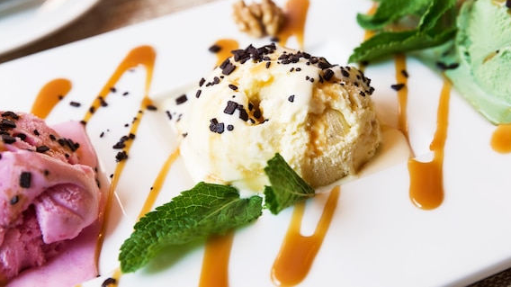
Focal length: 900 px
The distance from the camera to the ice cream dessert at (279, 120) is 27.3 centimeters.
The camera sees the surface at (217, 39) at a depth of 32.7 centimeters.
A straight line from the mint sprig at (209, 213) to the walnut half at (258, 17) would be 9.0 centimeters long.
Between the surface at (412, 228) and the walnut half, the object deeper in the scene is the walnut half.
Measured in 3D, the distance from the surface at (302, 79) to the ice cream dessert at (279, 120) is 1.4 centimeters.
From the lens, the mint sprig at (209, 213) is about 26.5 centimeters away.
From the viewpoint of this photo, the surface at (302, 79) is 27.5 centimeters away.
